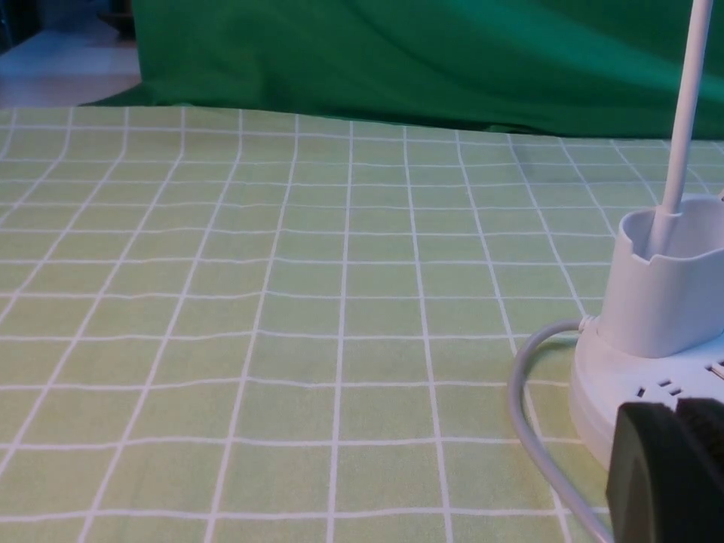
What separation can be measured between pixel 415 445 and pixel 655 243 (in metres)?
0.151

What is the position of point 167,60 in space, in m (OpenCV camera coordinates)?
(-0.175, -0.190, 0.635)

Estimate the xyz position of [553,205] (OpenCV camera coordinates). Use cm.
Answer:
(14.8, -5.1, 52.1)

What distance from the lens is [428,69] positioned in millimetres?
621

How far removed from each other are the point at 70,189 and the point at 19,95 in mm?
266

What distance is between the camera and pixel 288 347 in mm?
378

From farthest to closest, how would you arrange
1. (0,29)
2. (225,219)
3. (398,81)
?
(0,29), (398,81), (225,219)

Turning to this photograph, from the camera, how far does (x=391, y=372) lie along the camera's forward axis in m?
0.360

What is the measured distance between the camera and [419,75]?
62.4cm

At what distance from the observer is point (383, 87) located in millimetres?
632

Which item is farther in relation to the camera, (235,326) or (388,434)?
(235,326)

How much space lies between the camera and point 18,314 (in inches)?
16.03

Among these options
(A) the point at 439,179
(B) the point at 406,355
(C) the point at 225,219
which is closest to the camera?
(B) the point at 406,355

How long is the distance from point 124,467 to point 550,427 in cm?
19.6

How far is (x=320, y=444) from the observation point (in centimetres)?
31.9

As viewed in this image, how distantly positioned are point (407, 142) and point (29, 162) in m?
0.313

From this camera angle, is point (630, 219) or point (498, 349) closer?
point (630, 219)

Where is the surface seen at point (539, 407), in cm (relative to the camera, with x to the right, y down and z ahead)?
(8.9, 6.8, 33.4)

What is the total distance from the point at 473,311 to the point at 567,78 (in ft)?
1.030

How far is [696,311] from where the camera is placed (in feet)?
1.011

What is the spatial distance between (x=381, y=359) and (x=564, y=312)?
0.119m

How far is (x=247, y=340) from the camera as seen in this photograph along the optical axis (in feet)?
1.260

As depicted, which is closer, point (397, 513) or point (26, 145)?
point (397, 513)
